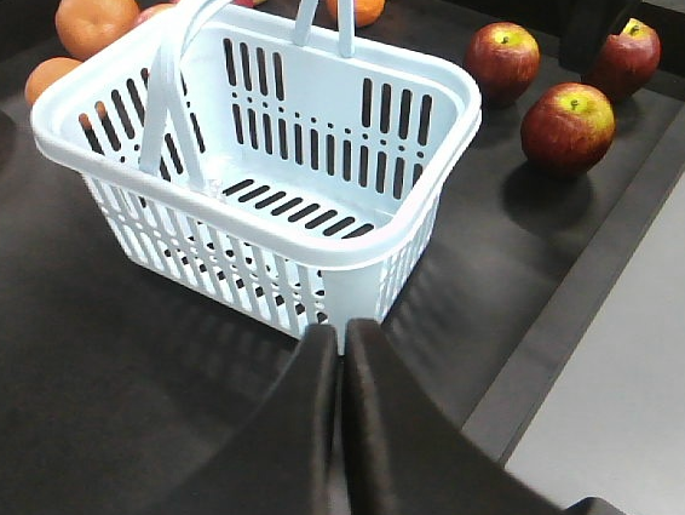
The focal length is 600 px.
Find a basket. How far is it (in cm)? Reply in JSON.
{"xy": [264, 158], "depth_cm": 55.6}
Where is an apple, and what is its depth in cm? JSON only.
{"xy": [568, 127], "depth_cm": 50.2}
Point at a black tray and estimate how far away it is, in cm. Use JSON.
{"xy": [114, 377], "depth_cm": 41.9}
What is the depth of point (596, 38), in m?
0.406
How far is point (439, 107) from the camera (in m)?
0.426
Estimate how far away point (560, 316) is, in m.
0.370
